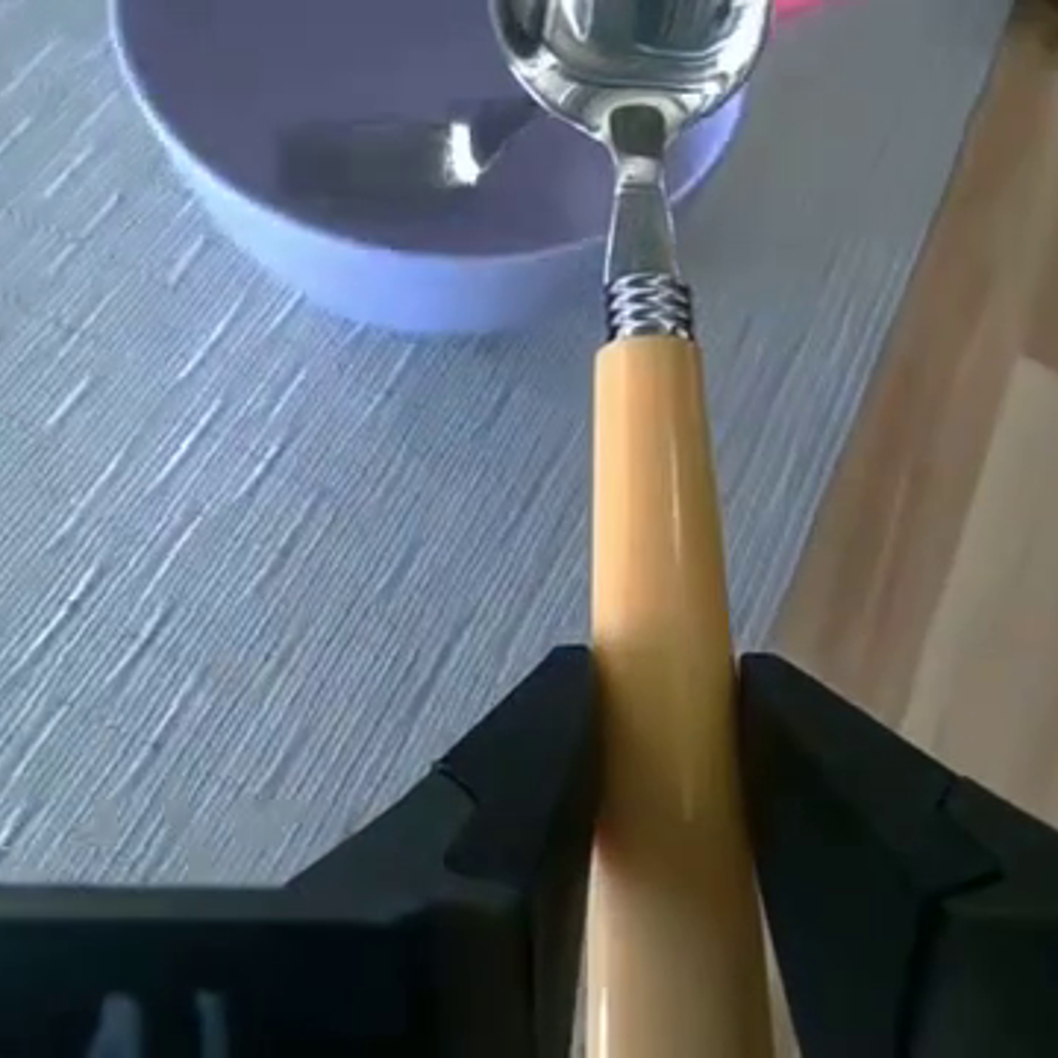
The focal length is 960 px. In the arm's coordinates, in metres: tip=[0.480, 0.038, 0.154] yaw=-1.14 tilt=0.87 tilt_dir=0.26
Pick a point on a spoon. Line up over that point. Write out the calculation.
Spoon: at (648, 442)
Where the gripper would land: (682, 703)
Error right in the image ≈ -0.008 m
Error up in the image ≈ 0.024 m
Image right, in the arm's axes = (cos(yaw), sin(yaw)) = (cos(-1.14), sin(-1.14)) = (0.418, -0.909)
Image up, in the arm's axes = (-sin(yaw), cos(yaw)) = (0.909, 0.418)
Move = error right * image right + error up * image up = -0.008 * (0.418, -0.909) + 0.024 * (0.909, 0.418) = (0.018, 0.017) m
New position = tip + move = (0.480, 0.038) + (0.018, 0.017) = (0.498, 0.055) m
Distance to move = sqrt(0.018^2 + 0.017^2) = 0.025 m
Lined up to begin with (within 0.02 m)? 0.025 >= 0.02, so no
